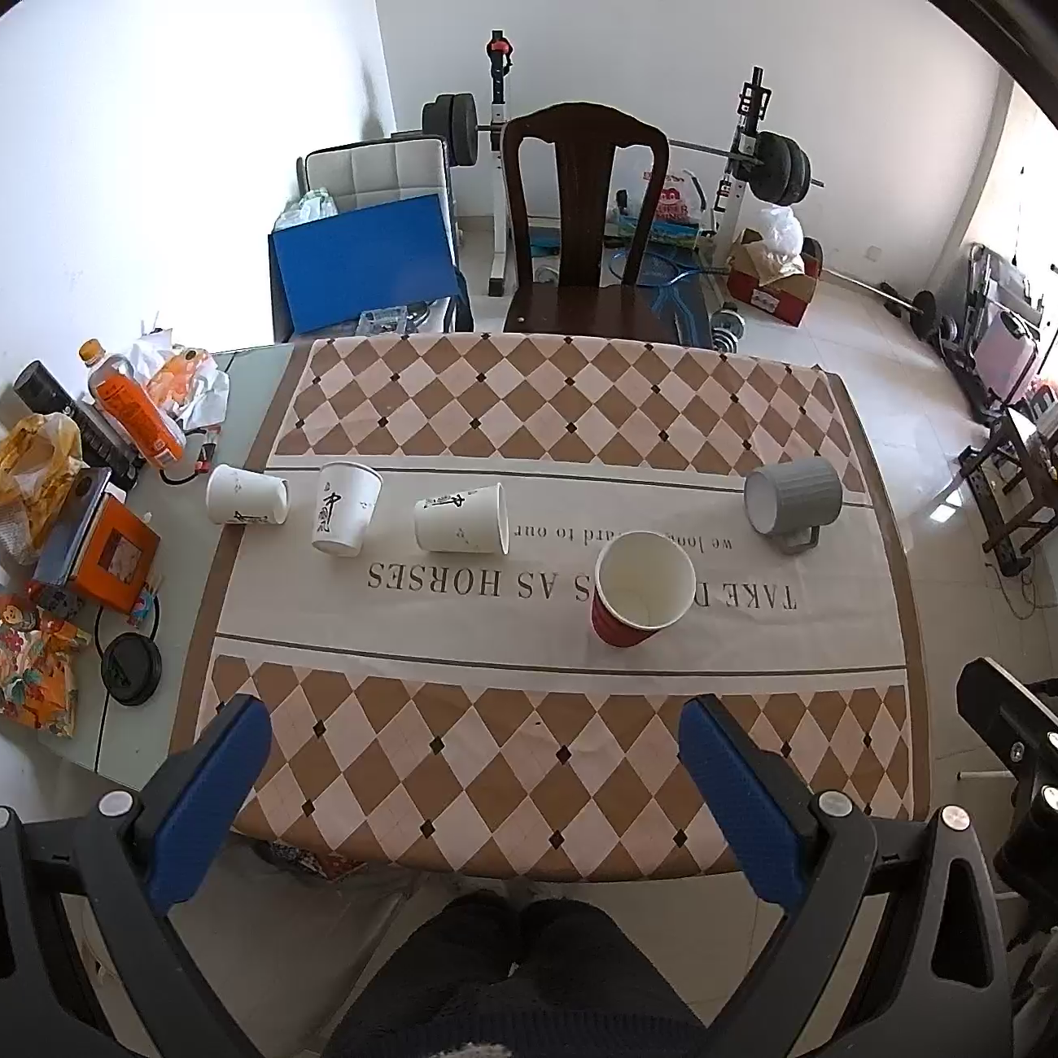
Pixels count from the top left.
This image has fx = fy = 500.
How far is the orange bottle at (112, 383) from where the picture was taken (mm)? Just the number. 482
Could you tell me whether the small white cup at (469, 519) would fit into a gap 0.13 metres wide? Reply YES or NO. YES
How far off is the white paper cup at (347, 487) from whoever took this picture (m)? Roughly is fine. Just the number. 0.52
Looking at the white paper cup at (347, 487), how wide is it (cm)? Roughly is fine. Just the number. 6
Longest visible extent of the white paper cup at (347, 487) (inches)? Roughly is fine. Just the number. 4
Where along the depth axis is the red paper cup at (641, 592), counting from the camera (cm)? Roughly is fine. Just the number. 46
